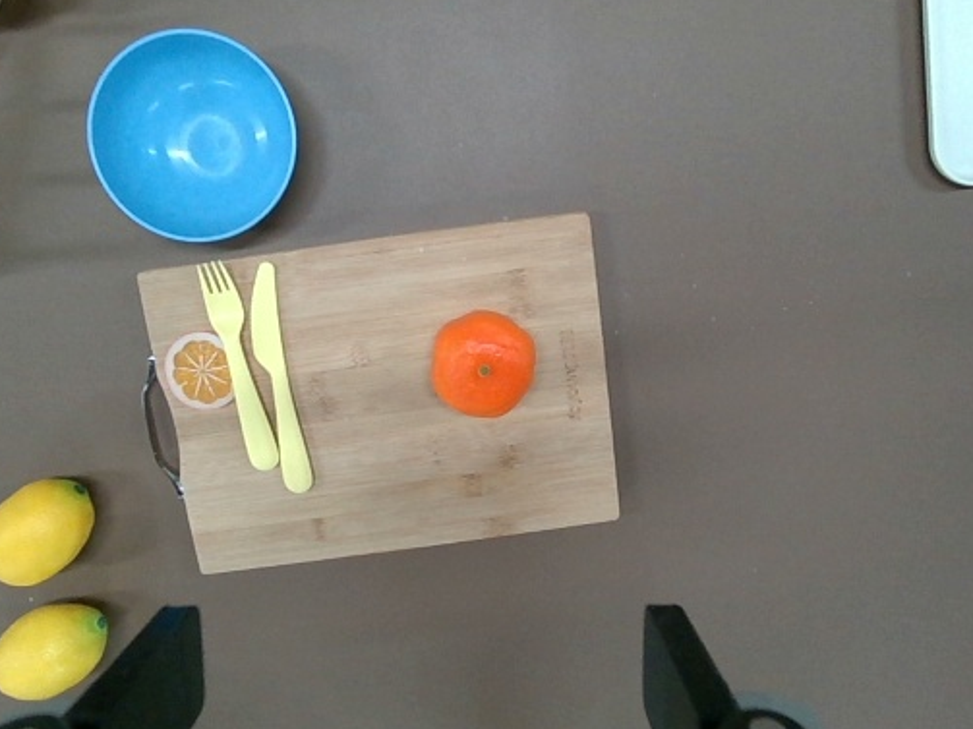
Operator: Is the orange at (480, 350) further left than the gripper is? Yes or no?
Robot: no
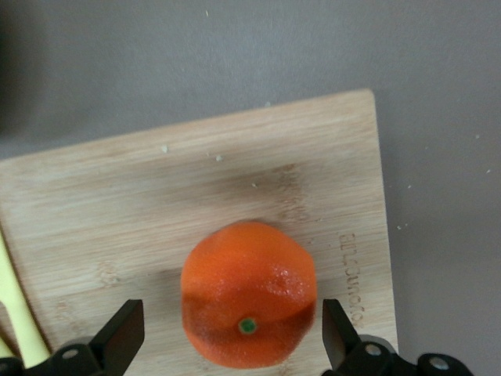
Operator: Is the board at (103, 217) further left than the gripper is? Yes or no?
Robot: yes
